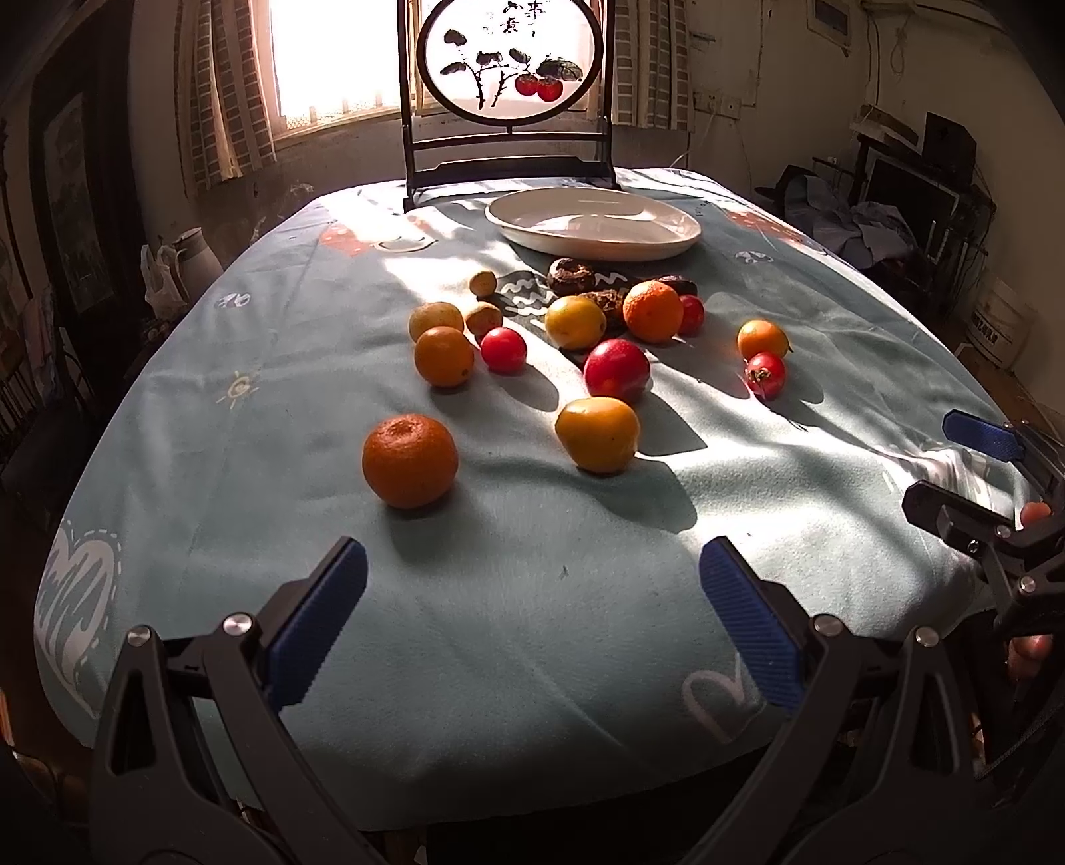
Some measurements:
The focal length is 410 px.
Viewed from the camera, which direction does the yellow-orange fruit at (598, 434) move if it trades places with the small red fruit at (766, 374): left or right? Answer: Right
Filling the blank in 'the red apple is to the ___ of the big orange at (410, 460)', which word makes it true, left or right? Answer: Right
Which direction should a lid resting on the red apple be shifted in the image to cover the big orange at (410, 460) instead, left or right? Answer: Left
